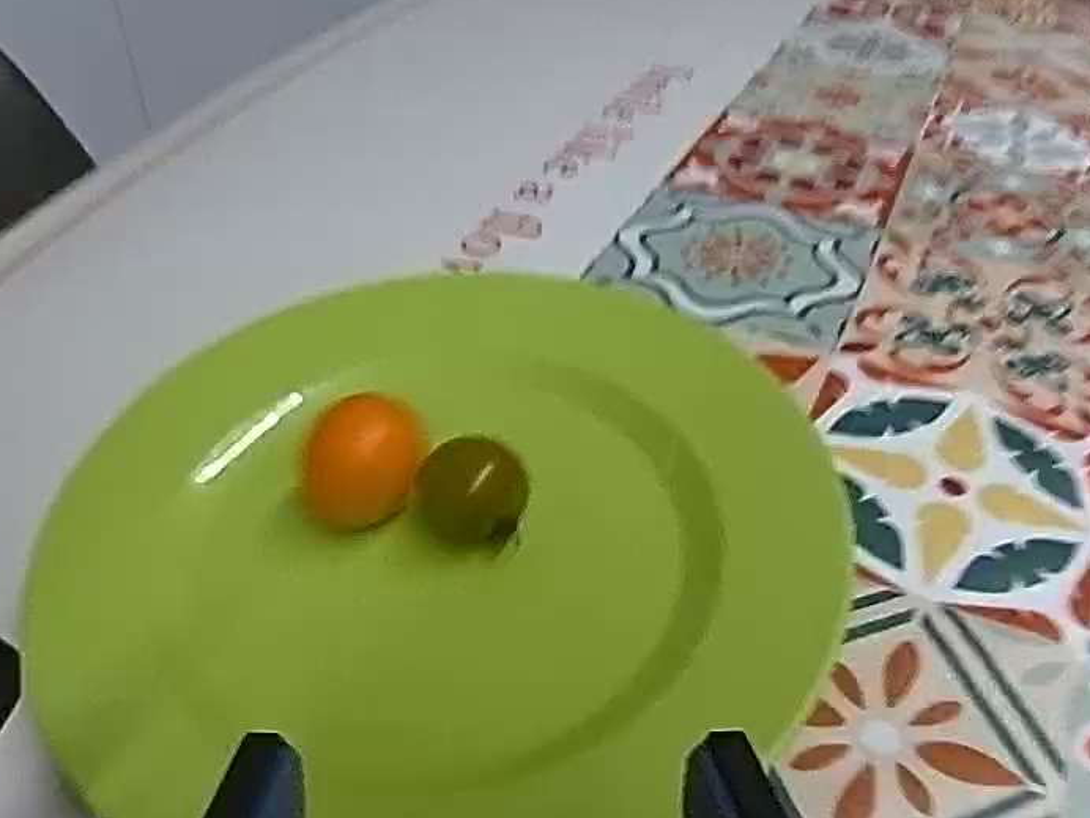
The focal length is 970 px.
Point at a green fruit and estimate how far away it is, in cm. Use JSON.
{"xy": [474, 489], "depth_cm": 25.1}
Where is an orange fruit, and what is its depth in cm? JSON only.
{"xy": [359, 457], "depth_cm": 26.3}
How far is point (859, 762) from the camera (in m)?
0.212
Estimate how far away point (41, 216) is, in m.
0.454
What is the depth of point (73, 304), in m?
0.392
